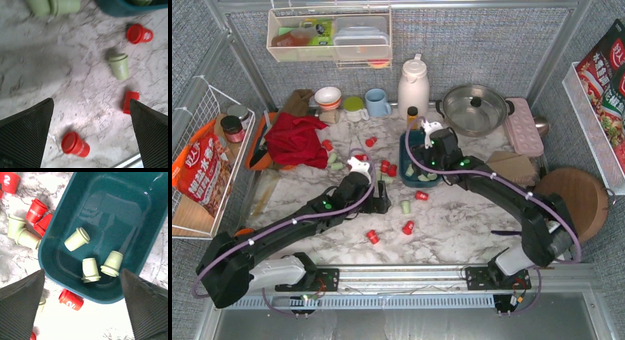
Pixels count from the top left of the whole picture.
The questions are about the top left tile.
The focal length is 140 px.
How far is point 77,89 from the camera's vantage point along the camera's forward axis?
0.796 ft

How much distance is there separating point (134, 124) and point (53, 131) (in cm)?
15.3

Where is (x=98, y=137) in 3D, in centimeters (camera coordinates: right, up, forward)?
(2.8, -10.3, 26.2)

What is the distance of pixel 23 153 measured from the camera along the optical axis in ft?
0.288

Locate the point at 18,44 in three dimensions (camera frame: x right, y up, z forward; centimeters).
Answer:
(-9.8, 5.9, 21.1)

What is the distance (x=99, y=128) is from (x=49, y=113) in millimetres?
149

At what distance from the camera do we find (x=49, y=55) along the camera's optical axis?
22.5 cm

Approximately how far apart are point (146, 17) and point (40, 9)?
20.6 cm

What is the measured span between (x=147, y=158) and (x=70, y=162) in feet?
0.626

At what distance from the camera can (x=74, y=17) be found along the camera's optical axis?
23.1 cm

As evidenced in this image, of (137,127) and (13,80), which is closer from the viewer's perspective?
(137,127)

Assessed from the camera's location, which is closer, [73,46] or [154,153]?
[154,153]

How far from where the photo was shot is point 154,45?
283 millimetres

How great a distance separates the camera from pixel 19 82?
21.5 cm

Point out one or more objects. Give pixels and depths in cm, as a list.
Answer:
- red capsule [74,144]: 21.4 cm

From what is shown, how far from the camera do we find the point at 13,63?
211 millimetres

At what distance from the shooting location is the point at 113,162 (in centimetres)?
27.6

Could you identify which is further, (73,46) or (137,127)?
(73,46)
